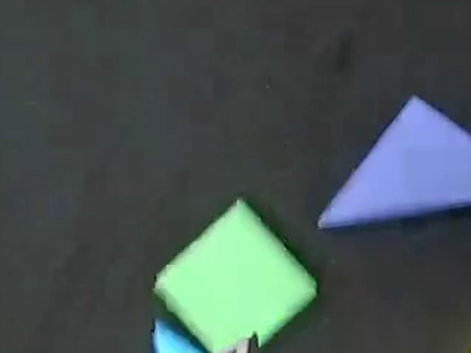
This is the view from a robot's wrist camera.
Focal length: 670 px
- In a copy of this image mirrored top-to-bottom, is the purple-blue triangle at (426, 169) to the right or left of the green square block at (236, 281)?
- right
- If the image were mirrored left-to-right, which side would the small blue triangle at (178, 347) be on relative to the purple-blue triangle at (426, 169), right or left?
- right
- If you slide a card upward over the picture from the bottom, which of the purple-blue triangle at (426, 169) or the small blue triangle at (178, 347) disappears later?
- the purple-blue triangle
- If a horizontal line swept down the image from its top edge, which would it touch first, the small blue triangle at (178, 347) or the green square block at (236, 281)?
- the green square block
